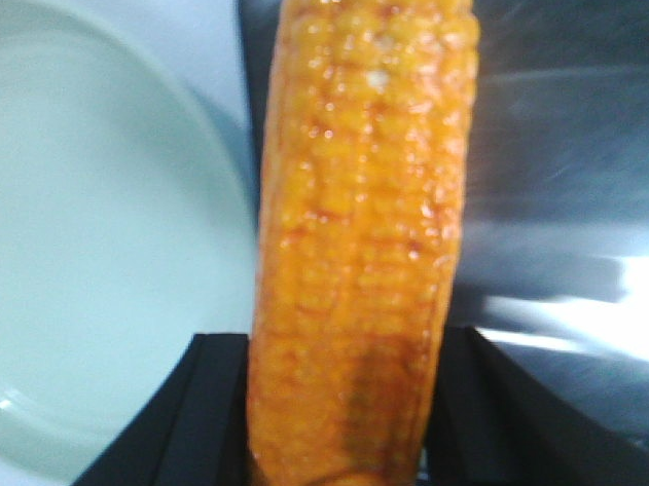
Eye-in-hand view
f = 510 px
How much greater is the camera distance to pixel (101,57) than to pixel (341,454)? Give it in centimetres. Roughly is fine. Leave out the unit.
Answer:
9
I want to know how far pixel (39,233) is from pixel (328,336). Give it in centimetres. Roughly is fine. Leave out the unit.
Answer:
18
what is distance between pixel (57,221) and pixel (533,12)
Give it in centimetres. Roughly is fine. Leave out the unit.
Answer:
19
